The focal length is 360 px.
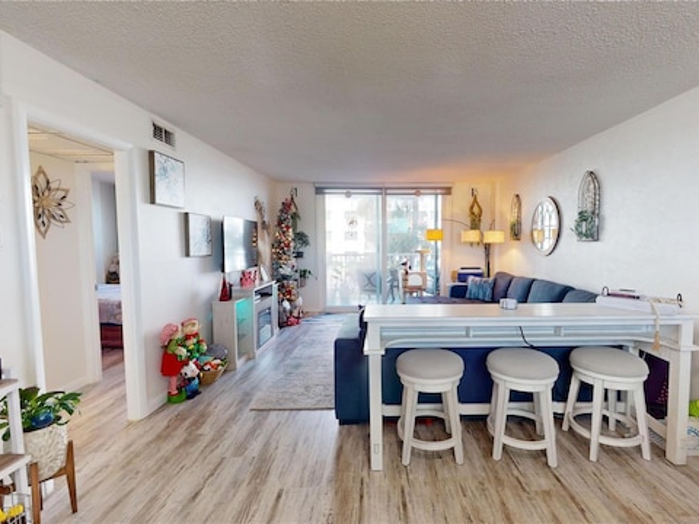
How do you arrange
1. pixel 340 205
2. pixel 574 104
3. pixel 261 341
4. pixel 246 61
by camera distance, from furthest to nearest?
pixel 340 205 > pixel 261 341 > pixel 574 104 > pixel 246 61

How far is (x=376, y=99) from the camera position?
249 centimetres

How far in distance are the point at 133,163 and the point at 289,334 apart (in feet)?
10.2

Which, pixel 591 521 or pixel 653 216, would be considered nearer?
pixel 591 521

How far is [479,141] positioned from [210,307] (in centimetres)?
334

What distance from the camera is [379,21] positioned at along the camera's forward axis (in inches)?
62.9

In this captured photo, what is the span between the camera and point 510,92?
2287mm

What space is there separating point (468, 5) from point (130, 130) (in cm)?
251

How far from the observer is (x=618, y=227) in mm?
2931

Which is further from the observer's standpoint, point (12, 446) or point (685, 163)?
point (685, 163)

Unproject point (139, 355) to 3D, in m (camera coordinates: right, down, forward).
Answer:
(-1.58, 0.72, 2.92)

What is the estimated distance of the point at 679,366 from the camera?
6.35 ft

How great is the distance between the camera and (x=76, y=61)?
2190 mm

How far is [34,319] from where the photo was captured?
209 centimetres

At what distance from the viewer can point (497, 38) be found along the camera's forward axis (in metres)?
1.67

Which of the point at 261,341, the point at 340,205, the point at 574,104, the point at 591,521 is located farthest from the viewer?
the point at 340,205

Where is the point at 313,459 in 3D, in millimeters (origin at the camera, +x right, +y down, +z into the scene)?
(-207, 1242, 2272)

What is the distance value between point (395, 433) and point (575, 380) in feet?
4.19

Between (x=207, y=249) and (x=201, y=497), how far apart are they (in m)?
2.45

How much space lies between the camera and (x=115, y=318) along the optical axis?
4726mm

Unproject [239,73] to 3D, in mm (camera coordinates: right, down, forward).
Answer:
(-630, -1114, 2185)

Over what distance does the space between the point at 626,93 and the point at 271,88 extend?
241 cm

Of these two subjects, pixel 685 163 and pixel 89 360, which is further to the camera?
pixel 89 360
